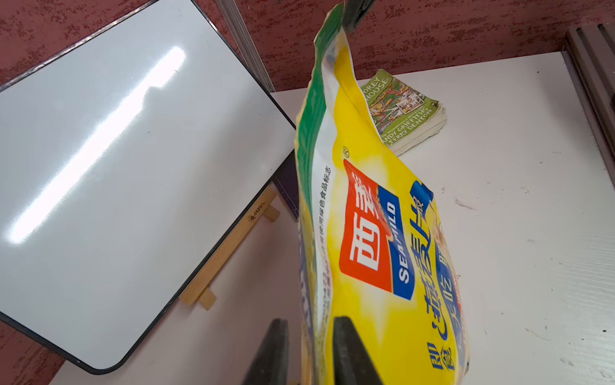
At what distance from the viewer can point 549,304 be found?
27.8 cm

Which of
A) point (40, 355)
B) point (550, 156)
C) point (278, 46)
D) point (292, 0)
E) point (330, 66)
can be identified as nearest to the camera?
point (330, 66)

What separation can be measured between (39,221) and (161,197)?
0.122 metres

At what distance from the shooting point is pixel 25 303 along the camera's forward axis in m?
0.306

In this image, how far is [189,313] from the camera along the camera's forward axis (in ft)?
1.389

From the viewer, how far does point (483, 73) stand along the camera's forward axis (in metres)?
0.522

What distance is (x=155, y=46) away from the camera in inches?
15.08

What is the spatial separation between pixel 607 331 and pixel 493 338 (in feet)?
0.304

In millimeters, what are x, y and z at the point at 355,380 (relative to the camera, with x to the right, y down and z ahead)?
(12, 42, 69)

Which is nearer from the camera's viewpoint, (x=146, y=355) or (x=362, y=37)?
(x=146, y=355)

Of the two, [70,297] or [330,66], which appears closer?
[330,66]

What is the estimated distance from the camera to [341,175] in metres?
0.144

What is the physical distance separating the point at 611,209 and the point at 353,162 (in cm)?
35.3

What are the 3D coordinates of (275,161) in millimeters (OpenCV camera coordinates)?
(-56, -51, 475)

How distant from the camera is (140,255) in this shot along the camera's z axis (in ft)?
1.192

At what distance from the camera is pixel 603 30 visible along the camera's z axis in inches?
18.98

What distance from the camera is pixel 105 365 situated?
341 mm

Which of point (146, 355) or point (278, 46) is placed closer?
point (146, 355)

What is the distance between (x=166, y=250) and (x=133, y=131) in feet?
0.505

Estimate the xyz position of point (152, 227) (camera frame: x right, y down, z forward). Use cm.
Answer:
(-20.5, 4.2, 37.2)

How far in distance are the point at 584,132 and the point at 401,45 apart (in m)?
0.399

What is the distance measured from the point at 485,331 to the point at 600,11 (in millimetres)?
601

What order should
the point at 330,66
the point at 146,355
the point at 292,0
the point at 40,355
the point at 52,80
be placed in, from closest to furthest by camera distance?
1. the point at 330,66
2. the point at 52,80
3. the point at 146,355
4. the point at 40,355
5. the point at 292,0
